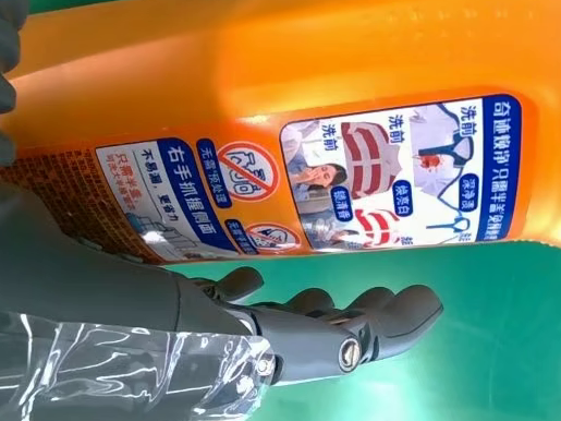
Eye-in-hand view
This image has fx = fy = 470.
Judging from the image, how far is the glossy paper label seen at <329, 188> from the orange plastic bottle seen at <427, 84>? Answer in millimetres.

39 mm or so.

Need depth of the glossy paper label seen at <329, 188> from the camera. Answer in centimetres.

Somewhere near 13.5 cm.

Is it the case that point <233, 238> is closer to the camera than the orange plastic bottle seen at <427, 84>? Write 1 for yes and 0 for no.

0

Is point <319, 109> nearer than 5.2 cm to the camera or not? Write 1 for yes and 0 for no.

0

